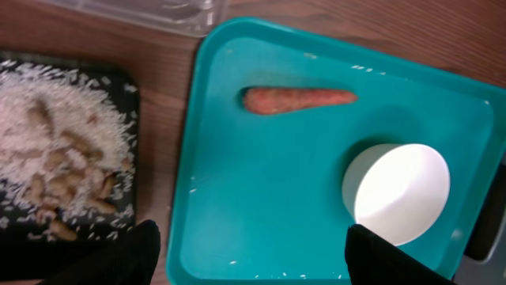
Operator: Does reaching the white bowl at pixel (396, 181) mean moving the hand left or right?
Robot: Right
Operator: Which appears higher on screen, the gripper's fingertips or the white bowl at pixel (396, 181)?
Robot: The white bowl at pixel (396, 181)
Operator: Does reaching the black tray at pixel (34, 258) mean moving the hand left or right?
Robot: Left
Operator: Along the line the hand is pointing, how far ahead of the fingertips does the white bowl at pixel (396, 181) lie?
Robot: 20.4 centimetres
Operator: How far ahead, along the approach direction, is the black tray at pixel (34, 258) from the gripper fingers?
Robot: 10.2 centimetres
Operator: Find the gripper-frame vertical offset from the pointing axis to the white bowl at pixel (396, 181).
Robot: 11.7 centimetres down
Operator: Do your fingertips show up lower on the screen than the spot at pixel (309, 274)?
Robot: No
